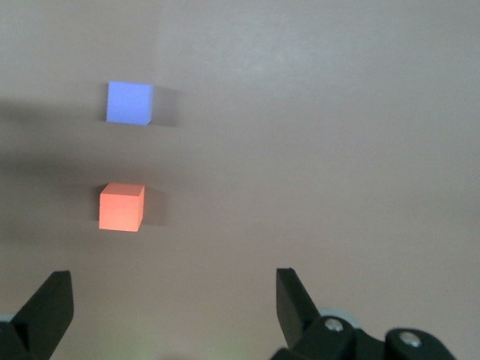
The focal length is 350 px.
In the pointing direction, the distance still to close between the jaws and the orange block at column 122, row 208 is 38.1 cm.
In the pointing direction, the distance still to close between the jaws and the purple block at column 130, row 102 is 36.4 cm.
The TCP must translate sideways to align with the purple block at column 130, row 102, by 8.5 cm left.
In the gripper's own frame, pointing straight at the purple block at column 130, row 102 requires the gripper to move up.
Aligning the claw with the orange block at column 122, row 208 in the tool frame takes 10.5 cm left and 7.8 cm down.
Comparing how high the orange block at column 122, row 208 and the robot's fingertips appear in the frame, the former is higher.
